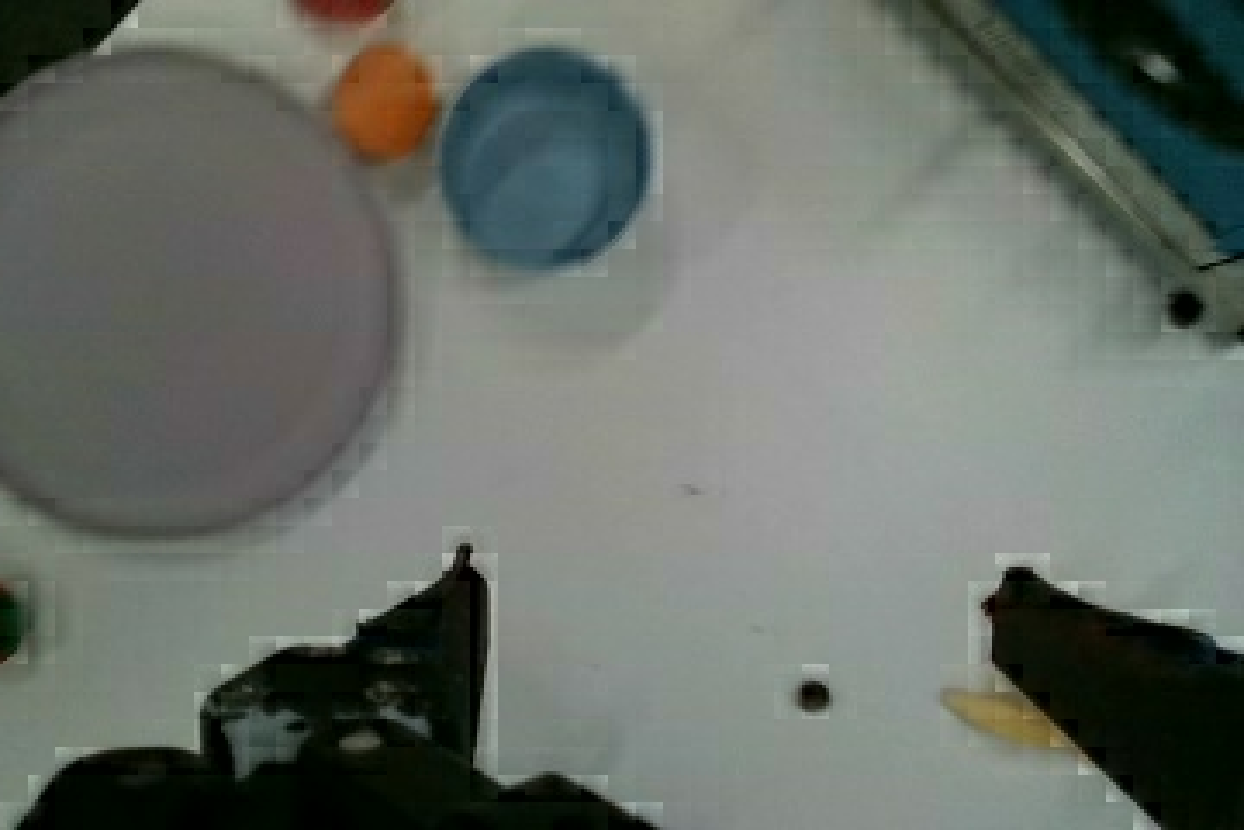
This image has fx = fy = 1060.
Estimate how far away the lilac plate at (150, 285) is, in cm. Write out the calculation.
Physical span ≈ 24.2 cm
Edge pixels: (157, 50), (157, 534)
Span in the image = 534 - 50 = 484 px
Distance = focal length * physical span / span in the image = 1060 * 24.2 / 484 = 53.0 cm
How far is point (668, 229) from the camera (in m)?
0.560
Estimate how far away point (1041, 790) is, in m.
0.571
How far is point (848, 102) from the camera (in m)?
0.559
